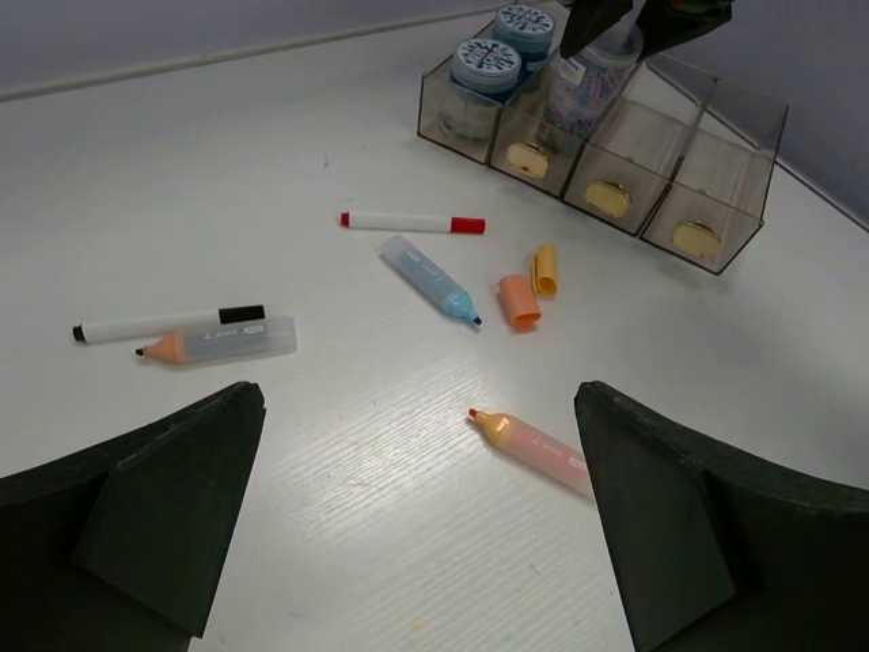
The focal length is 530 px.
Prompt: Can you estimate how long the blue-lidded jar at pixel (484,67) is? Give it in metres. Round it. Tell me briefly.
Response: Physically, the blue-lidded jar at pixel (484,67) is about 0.10 m in length.

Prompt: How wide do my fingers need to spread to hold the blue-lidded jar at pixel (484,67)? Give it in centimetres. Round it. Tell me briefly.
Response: The real-world width of the blue-lidded jar at pixel (484,67) is close to 6 cm.

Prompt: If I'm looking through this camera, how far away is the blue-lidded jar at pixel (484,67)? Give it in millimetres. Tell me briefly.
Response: In this image, the depth of the blue-lidded jar at pixel (484,67) is roughly 478 mm.

